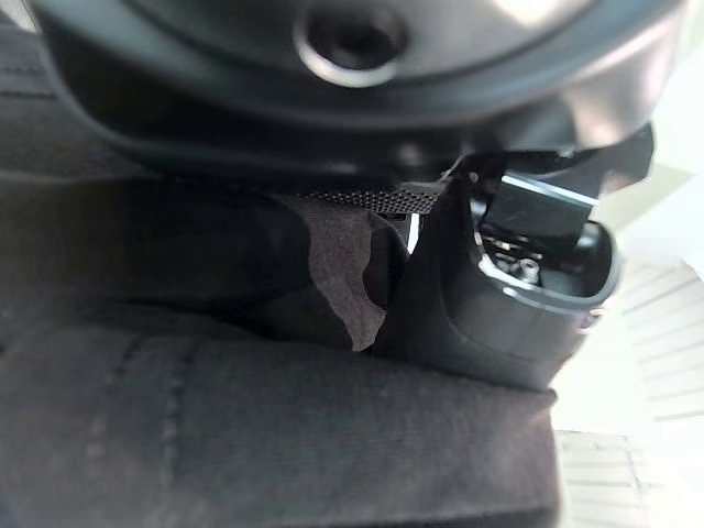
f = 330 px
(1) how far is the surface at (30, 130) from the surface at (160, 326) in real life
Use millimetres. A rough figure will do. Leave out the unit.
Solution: 54
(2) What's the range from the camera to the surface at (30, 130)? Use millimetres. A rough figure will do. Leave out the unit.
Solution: 72
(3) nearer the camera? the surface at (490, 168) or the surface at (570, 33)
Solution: surface at (570, 33)
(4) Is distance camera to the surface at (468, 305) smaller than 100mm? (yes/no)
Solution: yes
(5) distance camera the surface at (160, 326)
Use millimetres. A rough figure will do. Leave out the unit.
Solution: 65
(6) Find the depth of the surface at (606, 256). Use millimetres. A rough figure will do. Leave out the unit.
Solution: 65
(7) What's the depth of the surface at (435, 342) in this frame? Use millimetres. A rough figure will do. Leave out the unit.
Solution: 72
